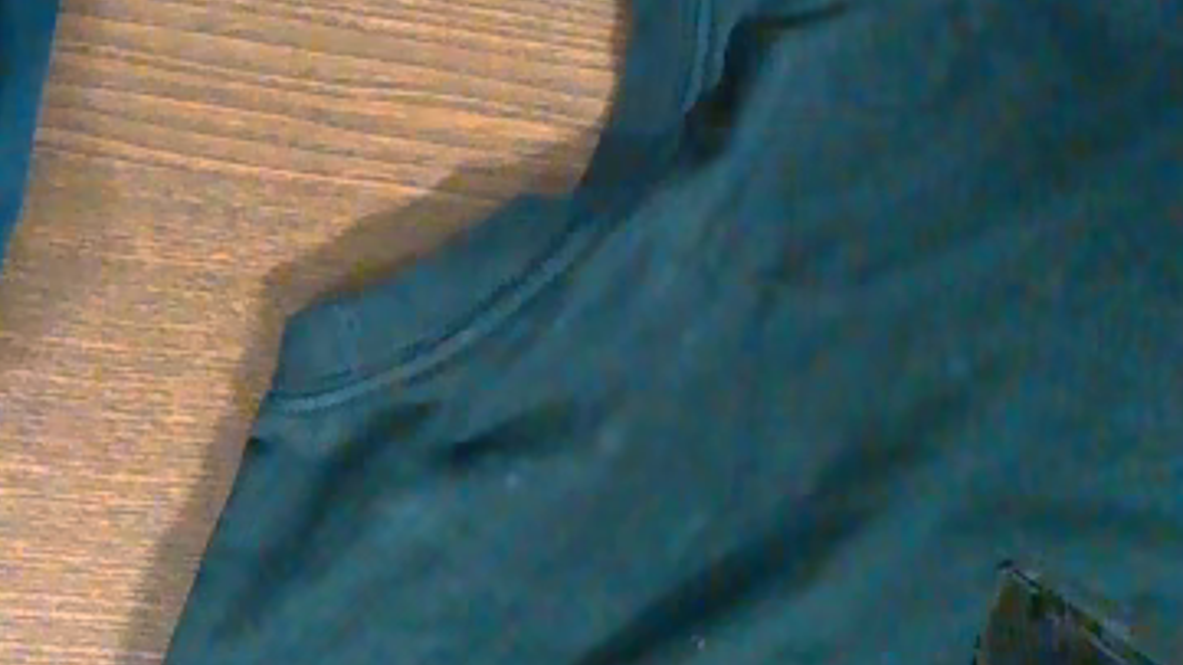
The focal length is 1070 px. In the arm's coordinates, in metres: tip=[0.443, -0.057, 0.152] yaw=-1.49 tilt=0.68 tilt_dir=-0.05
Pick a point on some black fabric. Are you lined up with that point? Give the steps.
Black fabric: pixel (1017, 273)
Spot straight below the gripper: (394, 537)
Offset right in the image ~ 0.161 m
Offset up in the image ~ 0.067 m
Image right, in the arm's axes = (cos(yaw), sin(yaw)) = (cos(-1.49), sin(-1.49)) = (0.081, -0.997)
Image up, in the arm's axes = (-sin(yaw), cos(yaw)) = (0.997, 0.081)
Move = offset right * image right + offset up * image up = 0.161 * (0.081, -0.997) + 0.067 * (0.997, 0.081) = (0.080, -0.155) m
Target = tip + move = (0.443, -0.057) + (0.080, -0.155) = (0.523, -0.212) m
Distance to move = sqrt(0.080**2 + (-0.155)**2) = 0.174 m
Lined up (within 0.02 m)? 0.174 >= 0.02, so no
